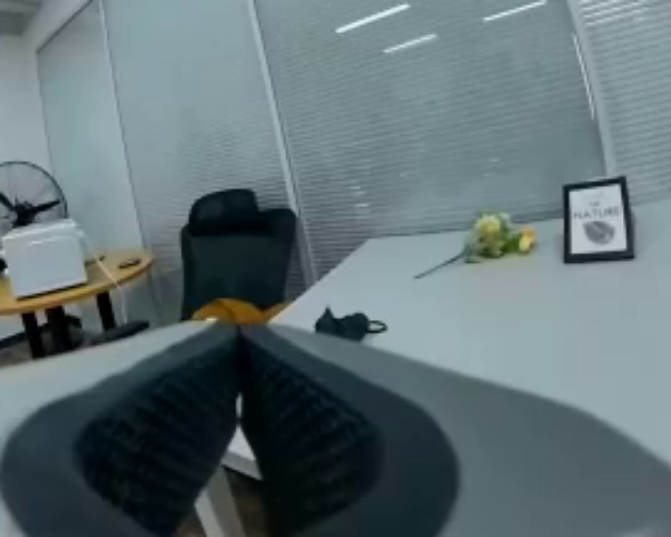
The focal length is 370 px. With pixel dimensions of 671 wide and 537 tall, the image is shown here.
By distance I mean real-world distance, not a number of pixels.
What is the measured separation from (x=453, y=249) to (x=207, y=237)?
38.62 inches

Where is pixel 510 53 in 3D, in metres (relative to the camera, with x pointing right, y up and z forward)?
(0.580, 0.616, 1.026)

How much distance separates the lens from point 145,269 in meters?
1.614

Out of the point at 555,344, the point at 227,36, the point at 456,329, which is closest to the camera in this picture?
the point at 555,344

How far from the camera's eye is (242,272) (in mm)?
1494

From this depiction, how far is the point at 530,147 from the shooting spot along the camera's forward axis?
3.675 feet

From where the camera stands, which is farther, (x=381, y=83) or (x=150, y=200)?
(x=150, y=200)

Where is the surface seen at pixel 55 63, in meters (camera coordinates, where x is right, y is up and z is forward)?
(-2.070, 1.419, 1.985)

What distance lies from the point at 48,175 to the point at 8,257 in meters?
1.496

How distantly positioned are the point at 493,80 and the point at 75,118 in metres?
2.541

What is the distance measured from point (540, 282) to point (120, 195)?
2.181m

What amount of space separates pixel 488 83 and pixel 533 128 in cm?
19.7

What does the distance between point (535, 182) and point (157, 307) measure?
81.32 inches

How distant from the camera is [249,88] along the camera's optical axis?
1.424 metres

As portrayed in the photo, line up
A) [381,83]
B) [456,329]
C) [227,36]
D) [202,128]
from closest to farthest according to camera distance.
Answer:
[456,329] < [381,83] < [227,36] < [202,128]

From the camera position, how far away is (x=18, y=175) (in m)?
2.066

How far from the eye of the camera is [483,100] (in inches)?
44.05

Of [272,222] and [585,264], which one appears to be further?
[272,222]

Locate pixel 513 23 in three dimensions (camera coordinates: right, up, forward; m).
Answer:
(0.595, 0.700, 0.985)

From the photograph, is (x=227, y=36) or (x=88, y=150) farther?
(x=88, y=150)

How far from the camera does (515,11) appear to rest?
965 mm

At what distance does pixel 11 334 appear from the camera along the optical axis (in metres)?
2.379

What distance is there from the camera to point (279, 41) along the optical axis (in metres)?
1.296
